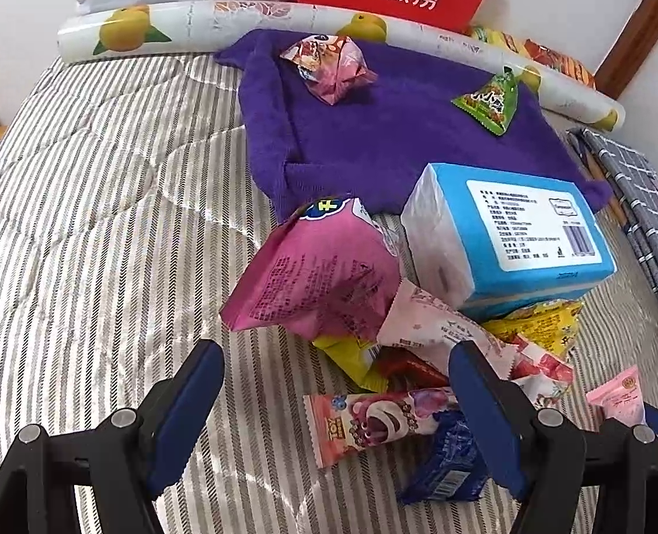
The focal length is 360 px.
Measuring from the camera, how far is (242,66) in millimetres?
297

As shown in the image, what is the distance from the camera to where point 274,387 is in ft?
0.588

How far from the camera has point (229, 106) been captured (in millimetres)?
279

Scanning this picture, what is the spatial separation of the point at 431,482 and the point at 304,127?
0.266 m

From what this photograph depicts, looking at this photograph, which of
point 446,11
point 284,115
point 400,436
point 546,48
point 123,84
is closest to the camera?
point 400,436

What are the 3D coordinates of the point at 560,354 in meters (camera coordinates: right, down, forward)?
(0.147, 0.058, 0.190)

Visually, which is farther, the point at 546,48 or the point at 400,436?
the point at 546,48

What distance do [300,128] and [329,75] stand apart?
0.179 feet

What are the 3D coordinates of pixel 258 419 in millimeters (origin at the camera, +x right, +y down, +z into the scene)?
(-36, 78, 169)

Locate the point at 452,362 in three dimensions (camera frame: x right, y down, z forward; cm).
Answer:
(4.0, 3.1, 10.9)

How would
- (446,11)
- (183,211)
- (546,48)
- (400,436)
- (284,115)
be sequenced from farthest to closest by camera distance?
(546,48), (446,11), (284,115), (183,211), (400,436)

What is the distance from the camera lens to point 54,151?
217 millimetres

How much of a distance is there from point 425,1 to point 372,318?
0.386 meters

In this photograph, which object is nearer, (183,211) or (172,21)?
(183,211)

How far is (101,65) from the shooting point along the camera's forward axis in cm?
27.5

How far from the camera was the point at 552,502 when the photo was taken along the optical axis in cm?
4.6

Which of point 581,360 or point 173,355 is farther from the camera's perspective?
point 581,360

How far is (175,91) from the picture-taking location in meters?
0.275

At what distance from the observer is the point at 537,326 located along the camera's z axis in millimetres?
190

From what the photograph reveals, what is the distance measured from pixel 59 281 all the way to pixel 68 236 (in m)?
0.034

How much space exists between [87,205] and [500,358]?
10.82 inches

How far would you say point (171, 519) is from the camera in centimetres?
13.1

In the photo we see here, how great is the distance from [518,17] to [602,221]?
1.319 ft
